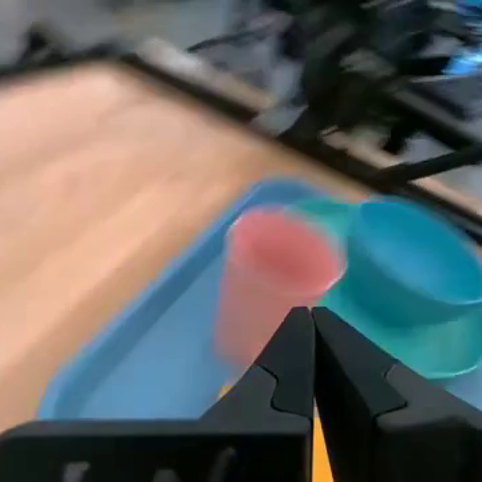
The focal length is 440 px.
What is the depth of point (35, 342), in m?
0.29
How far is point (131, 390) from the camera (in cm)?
29.3
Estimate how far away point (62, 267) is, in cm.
34.9
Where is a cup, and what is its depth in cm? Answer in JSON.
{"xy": [284, 265], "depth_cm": 33.1}
